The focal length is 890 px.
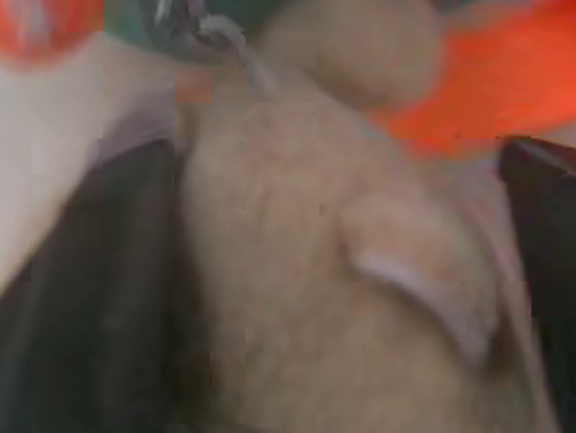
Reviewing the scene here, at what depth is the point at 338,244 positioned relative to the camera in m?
0.082

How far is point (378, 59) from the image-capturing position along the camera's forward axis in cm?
10.9

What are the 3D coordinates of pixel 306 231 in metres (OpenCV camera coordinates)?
(0.002, 0.001, 0.083)

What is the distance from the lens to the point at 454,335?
8.2 cm

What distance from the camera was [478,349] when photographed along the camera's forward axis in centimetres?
8.3

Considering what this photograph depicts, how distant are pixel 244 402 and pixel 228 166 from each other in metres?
0.023

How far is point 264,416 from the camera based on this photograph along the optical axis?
8.1 cm

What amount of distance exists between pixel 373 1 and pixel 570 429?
2.19 inches

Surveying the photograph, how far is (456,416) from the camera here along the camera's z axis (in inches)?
3.16

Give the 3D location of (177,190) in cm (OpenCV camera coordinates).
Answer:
(-1.1, -0.3, 8.8)

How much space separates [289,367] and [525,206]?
33 mm

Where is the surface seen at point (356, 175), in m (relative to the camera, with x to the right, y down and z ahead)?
(0.007, -0.004, 0.089)

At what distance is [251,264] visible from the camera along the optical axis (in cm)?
8.3

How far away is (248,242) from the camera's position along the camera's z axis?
84 mm

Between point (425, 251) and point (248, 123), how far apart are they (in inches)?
0.94

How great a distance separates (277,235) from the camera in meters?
0.083

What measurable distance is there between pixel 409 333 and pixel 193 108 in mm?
37
